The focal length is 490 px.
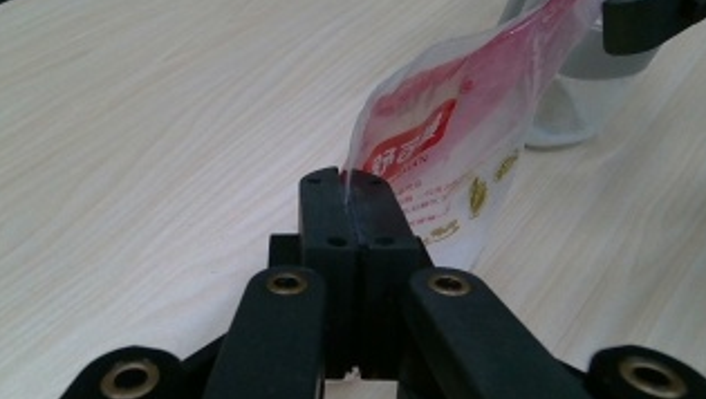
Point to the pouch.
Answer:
[465,124]

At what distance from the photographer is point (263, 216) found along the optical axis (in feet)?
1.019

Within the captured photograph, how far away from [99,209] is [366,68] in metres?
0.232

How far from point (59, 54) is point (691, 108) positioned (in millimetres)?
512

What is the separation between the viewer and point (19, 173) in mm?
310

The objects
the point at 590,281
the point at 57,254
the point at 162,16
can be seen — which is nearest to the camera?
the point at 57,254

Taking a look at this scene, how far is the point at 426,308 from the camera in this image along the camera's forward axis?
0.233 ft

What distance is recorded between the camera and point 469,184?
16.4 centimetres

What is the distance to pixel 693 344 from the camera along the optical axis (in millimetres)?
291

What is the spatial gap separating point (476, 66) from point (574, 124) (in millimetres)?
259

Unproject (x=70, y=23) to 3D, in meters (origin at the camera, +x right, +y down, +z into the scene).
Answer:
(-0.246, -0.154, 0.405)

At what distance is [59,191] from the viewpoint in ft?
0.999

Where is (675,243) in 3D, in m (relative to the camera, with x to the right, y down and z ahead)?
(0.207, 0.029, 0.332)

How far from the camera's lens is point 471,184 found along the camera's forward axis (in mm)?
165

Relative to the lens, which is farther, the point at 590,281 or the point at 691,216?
the point at 691,216

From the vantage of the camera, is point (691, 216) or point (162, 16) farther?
point (162, 16)

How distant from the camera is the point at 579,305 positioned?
29.7 cm

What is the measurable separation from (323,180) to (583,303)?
0.781 feet
